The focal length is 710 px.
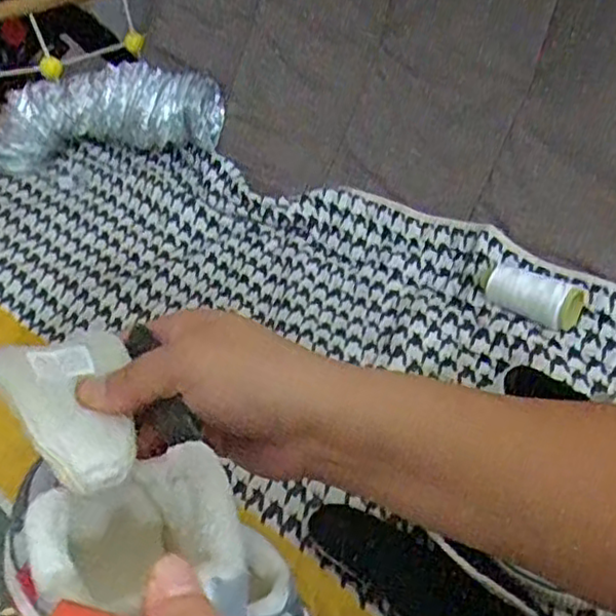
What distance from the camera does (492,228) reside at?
0.835 meters

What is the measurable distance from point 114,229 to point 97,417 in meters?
0.739

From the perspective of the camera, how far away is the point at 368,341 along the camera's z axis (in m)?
0.773

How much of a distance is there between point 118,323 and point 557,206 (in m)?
0.550

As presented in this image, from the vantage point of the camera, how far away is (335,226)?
3.155 ft

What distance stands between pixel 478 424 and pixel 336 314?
1.790ft

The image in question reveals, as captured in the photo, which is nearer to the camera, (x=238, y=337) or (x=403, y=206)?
(x=238, y=337)

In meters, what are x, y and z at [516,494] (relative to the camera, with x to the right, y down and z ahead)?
(0.084, 0.075, 0.284)

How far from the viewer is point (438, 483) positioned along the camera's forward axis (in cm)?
28.5

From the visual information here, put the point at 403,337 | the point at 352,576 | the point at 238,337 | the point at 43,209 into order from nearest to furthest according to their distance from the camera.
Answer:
1. the point at 238,337
2. the point at 352,576
3. the point at 403,337
4. the point at 43,209

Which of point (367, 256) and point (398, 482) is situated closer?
point (398, 482)

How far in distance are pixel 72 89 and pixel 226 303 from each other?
0.440 metres

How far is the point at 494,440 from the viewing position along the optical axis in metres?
0.280

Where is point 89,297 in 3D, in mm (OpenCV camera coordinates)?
(-267, -13, 872)

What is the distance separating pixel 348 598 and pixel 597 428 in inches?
11.55

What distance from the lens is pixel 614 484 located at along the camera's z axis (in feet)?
0.920

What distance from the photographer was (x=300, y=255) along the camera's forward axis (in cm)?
93.7

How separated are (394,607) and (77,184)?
804 millimetres

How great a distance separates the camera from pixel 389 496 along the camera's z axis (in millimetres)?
294

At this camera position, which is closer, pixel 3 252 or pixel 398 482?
pixel 398 482

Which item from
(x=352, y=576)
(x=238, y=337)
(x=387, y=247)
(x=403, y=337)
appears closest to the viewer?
(x=238, y=337)

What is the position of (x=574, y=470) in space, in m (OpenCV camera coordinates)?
(0.106, 0.065, 0.281)

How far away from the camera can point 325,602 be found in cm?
51.7
